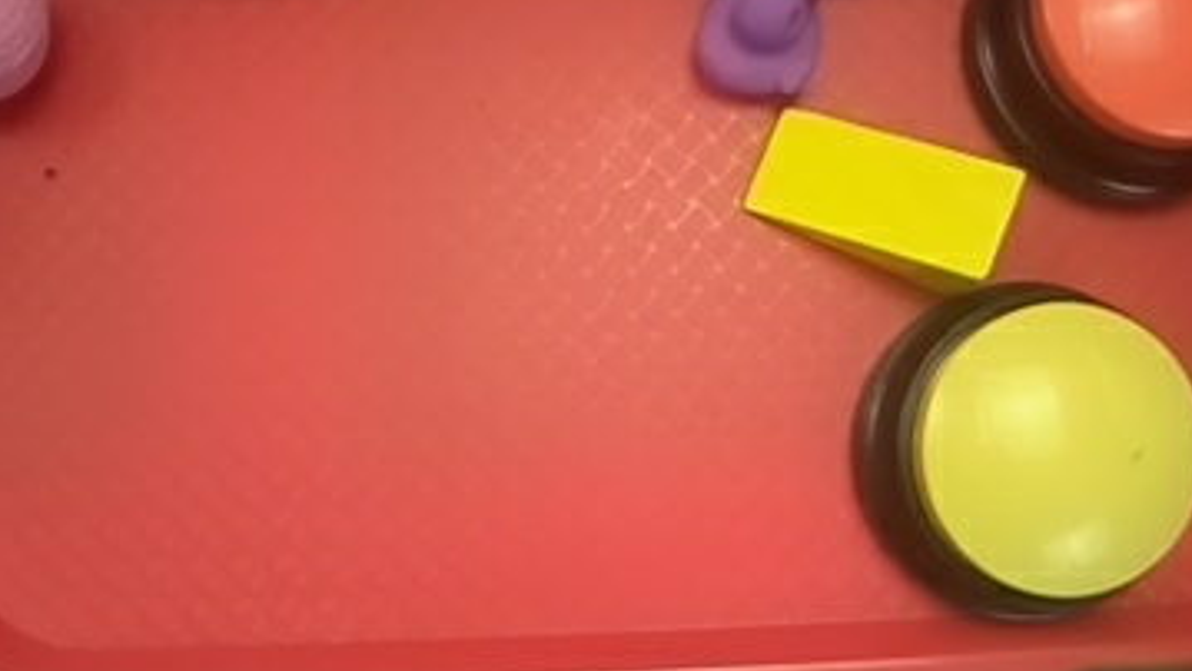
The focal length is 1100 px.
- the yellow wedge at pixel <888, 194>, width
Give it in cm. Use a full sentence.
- Side to side, the width of the yellow wedge at pixel <888, 194> is about 3.3 cm.
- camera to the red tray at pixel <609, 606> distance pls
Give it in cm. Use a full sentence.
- The red tray at pixel <609, 606> has a depth from the camera of 28.6 cm.
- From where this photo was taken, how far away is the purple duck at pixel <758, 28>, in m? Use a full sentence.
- Seen from the camera, the purple duck at pixel <758, 28> lies at a depth of 0.271 m.
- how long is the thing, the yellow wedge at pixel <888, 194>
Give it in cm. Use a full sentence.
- The longest visible dimension of the yellow wedge at pixel <888, 194> is 6.6 cm.
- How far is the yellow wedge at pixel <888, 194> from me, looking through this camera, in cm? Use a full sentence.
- From the viewpoint of this photo, the yellow wedge at pixel <888, 194> is 27.7 cm away.
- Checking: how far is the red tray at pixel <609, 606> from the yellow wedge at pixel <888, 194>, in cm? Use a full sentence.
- The segment joining the red tray at pixel <609, 606> and the yellow wedge at pixel <888, 194> has a length of 12.7 cm.
